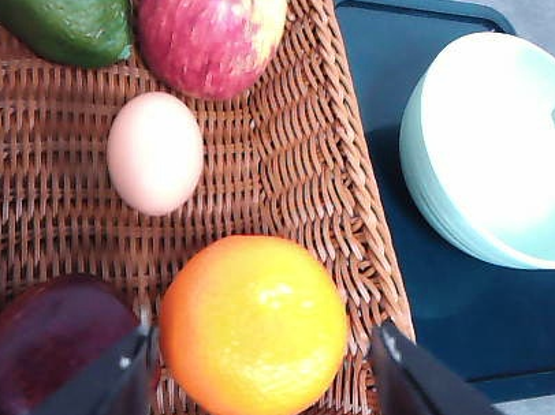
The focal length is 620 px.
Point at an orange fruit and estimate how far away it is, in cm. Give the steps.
Location: (253, 331)
Opposite edges: (201, 251), (307, 409)
Apparent size = √((307 - 201)² + (409 - 251)²) = 190 px
Real size ≈ 7.5 cm
Depth = focal length × real size / apparent size = 620 × 7.5 / 190 = 24.5 cm
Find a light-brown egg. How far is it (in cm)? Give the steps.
Location: (155, 153)
Opposite edges: (155, 92), (155, 216)
Apparent size = 216 - 92 = 124 px
Real size ≈ 5.8 cm
Depth = focal length × real size / apparent size = 620 × 5.8 / 124 = 29.0 cm
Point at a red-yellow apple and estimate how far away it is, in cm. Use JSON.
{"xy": [213, 11], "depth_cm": 27.7}
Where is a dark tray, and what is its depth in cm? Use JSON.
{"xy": [499, 333], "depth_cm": 35.8}
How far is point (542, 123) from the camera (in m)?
0.389
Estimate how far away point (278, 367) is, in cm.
23.4
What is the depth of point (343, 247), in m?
0.288
